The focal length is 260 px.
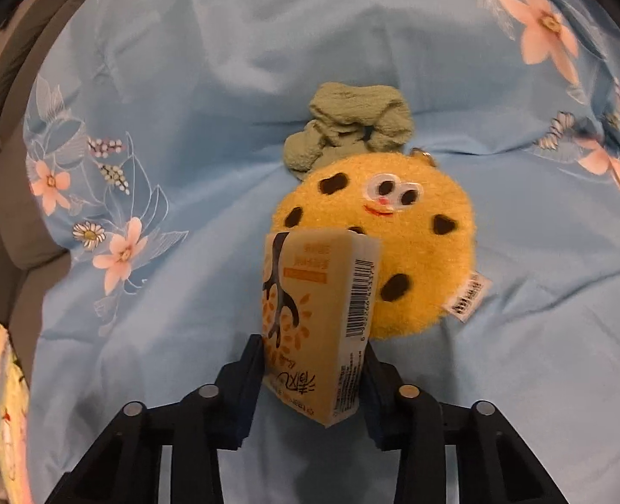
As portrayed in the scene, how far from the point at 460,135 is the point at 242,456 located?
10.13 inches

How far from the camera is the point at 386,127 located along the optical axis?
0.574ft

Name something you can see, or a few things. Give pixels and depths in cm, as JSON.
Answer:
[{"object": "light blue floral quilt", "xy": [161, 323], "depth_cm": 16.8}, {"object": "crumpled green cloth", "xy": [353, 118], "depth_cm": 17.1}, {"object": "cream tissue pack", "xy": [319, 306], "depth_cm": 8.6}, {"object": "round yellow cookie plush", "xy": [418, 246], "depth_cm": 11.9}]

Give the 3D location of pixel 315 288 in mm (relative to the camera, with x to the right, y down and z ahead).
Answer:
(2, 12, 88)

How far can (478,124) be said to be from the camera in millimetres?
170

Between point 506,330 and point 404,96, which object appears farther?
point 404,96

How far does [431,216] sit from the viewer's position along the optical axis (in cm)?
12.6

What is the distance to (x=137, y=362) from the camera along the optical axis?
0.506 feet

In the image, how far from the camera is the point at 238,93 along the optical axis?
0.586 ft

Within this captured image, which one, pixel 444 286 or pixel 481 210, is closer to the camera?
pixel 444 286

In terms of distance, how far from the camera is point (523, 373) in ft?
0.28

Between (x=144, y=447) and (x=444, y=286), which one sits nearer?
(x=144, y=447)

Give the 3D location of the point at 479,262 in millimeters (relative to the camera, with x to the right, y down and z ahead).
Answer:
(96, 4, 128)

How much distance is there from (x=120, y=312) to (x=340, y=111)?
25.7 cm

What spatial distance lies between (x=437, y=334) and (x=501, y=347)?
0.117 ft

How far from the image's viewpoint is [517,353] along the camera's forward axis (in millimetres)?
93

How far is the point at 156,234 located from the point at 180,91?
0.512 feet

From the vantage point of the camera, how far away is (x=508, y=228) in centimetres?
13.3
